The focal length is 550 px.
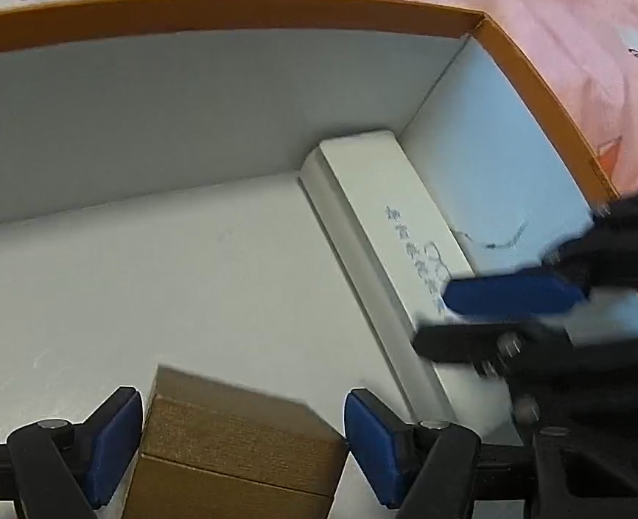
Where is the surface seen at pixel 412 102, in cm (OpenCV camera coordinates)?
(4.8, -7.8, 26.8)

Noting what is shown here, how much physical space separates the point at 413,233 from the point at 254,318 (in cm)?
8.3

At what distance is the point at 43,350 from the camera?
19.4cm

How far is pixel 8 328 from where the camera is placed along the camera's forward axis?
191 mm

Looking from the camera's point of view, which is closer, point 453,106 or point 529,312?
point 529,312

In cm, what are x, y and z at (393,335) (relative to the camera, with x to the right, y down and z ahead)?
(3.4, 3.4, 24.3)

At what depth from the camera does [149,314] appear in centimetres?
21.9

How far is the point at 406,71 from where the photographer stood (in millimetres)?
240

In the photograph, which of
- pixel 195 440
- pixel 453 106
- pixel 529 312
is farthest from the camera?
pixel 453 106

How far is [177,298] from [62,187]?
6.7 cm

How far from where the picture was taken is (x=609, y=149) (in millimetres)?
315

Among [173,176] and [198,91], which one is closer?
[198,91]

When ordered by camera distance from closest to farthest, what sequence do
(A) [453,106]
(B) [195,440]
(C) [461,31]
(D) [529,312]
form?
(B) [195,440]
(D) [529,312]
(C) [461,31]
(A) [453,106]

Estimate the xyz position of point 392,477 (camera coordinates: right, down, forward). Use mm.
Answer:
(15, 42, 102)

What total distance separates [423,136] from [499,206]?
5.8 cm

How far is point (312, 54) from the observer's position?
0.20m

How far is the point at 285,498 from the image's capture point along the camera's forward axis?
13.1 centimetres

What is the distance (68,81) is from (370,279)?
0.15 meters

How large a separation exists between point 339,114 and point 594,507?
21.0 cm

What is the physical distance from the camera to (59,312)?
0.667 feet

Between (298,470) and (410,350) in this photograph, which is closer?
(298,470)

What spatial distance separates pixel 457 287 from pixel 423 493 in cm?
13.5

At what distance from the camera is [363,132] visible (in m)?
0.28
